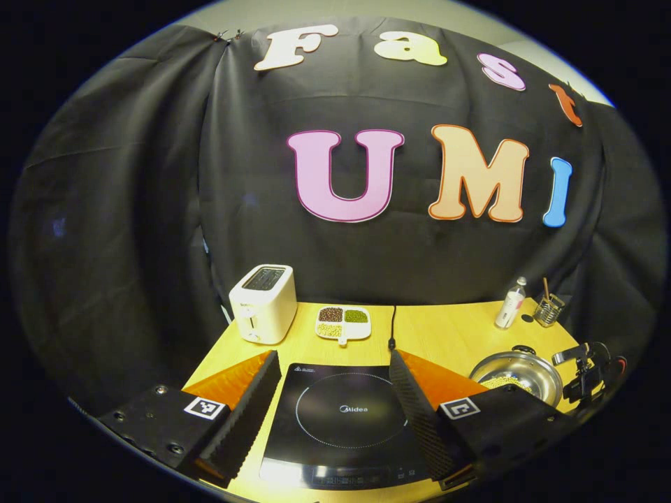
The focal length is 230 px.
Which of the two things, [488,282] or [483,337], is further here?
[488,282]

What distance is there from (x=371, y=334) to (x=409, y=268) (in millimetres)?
251

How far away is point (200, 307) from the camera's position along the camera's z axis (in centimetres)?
73.3

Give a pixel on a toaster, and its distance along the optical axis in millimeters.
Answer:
[263,302], 482 millimeters

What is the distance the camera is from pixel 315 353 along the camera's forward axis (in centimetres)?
50.1

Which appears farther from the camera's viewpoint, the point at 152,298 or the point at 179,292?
the point at 179,292

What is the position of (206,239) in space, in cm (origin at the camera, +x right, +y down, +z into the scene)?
(-46.1, -4.9, 70.5)

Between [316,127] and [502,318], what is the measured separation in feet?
2.741

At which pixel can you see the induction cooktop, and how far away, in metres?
(342, 418), 0.281 metres

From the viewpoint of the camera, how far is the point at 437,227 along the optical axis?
23.10 inches

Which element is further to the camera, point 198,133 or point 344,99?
point 198,133

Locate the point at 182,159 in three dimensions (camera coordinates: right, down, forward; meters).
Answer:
(-0.497, -0.343, 0.545)

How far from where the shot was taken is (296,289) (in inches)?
29.09

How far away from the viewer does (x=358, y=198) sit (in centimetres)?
59.8

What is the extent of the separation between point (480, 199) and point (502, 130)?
273mm

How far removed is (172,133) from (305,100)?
43.1 cm

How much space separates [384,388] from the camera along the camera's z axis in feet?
1.135

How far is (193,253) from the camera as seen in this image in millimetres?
689

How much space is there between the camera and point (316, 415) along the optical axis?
11.40 inches

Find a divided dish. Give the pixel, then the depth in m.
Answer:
[343,323], 0.602 m
